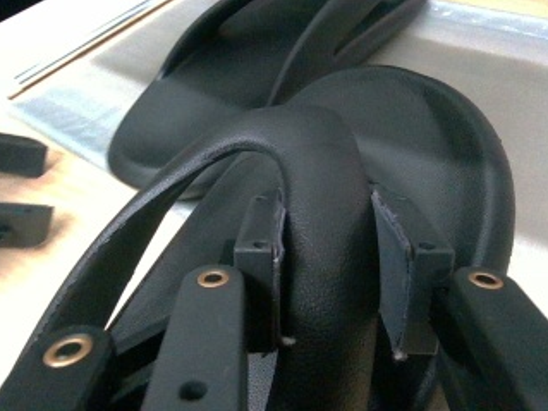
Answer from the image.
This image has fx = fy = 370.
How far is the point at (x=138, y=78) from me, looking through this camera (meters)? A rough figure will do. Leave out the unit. 0.29
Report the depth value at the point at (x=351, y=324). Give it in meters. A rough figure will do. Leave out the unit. 0.08
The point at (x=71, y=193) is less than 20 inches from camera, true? Yes
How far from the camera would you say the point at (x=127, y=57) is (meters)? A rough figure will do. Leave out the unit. 0.31
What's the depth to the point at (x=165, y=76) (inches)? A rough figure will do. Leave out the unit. 9
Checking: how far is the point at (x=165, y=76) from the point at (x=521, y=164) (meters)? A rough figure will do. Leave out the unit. 0.21
